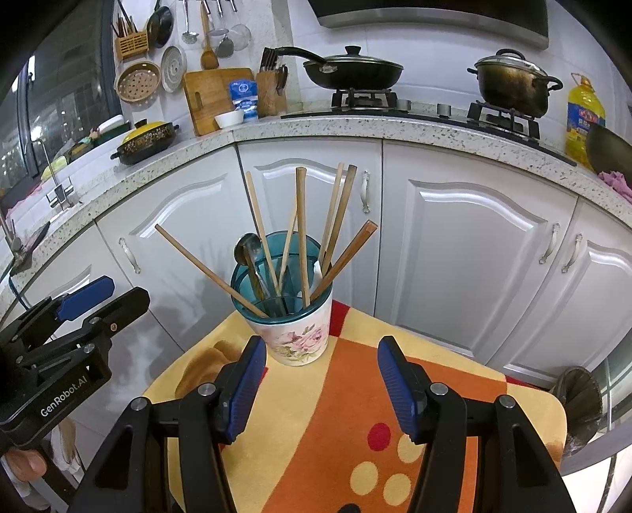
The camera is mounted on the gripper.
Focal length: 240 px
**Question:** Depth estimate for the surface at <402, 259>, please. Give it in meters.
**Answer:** 0.608 m or so.

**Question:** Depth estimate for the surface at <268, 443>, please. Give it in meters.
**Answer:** 0.241 m or so.

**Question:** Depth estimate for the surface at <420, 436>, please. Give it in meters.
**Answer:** 0.062 m or so.

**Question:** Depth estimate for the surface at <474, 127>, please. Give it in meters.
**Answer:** 0.347 m or so.

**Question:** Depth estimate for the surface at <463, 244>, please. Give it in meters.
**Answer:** 0.480 m or so.

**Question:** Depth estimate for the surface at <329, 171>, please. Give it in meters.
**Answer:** 0.554 m or so.

